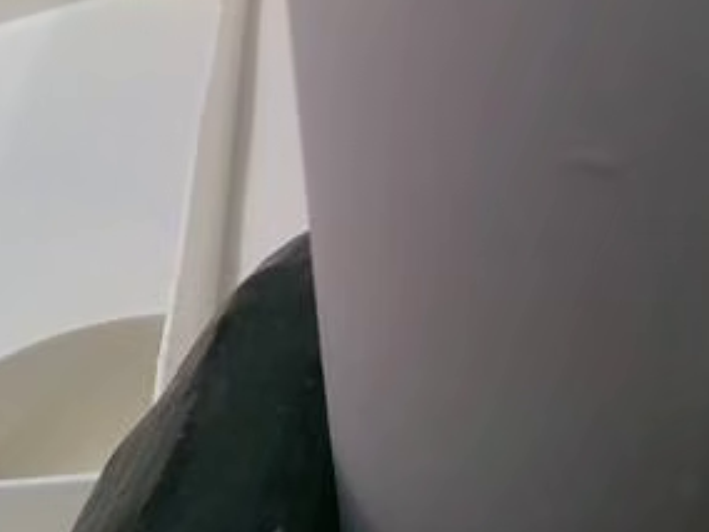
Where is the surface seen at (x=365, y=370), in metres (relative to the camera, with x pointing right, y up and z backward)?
(0.001, -0.006, -0.058)

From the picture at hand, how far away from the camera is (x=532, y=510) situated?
56 mm

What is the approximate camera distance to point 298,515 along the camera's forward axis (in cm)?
6.0

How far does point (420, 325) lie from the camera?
0.05 m

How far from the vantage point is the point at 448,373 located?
54 millimetres

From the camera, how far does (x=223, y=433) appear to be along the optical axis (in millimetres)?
62

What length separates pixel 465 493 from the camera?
57mm

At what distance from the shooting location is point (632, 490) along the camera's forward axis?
5.3cm

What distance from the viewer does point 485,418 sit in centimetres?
5.4

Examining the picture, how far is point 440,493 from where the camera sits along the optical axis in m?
0.06
